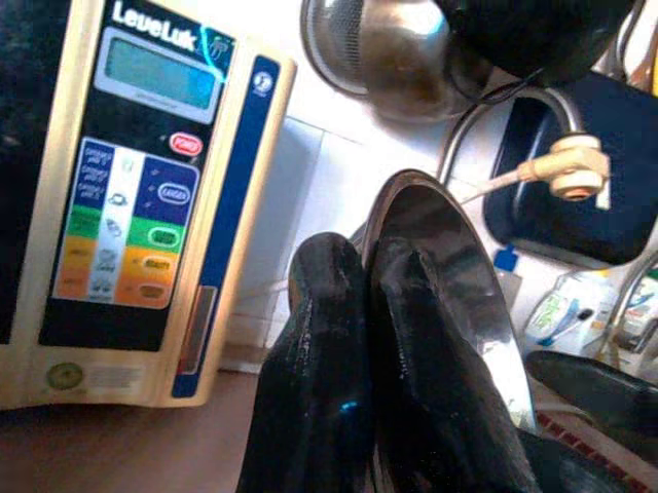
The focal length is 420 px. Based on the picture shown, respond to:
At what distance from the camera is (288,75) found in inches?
11.31

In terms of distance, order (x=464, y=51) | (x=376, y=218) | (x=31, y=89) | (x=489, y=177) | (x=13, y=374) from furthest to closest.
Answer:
(x=489, y=177) → (x=464, y=51) → (x=13, y=374) → (x=31, y=89) → (x=376, y=218)

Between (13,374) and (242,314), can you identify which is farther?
(242,314)

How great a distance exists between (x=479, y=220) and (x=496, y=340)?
414mm

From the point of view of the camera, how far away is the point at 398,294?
0.253ft

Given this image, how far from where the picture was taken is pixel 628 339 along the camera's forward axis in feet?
2.423

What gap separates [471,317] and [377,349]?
0.174 m

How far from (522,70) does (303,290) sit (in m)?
0.409

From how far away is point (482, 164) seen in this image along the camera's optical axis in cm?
59.3

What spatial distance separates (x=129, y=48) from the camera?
0.782 ft

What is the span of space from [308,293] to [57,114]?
0.230 m

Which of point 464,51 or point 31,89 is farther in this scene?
point 464,51

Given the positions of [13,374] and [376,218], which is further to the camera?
[13,374]

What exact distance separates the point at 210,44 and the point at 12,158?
0.431 feet

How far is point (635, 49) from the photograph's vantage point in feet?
2.122

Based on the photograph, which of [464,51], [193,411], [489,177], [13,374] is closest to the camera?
[13,374]

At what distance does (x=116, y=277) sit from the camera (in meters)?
0.262

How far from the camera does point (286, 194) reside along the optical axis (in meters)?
0.480

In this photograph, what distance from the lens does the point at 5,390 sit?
25.0 centimetres

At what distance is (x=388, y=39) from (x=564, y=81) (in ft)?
0.638

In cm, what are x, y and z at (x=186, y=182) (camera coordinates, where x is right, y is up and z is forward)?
(-9.4, 4.2, 26.9)

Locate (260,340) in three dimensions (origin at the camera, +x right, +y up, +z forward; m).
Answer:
(-0.084, -0.113, 0.496)

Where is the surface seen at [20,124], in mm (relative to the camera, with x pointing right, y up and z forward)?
(-170, 67, 224)
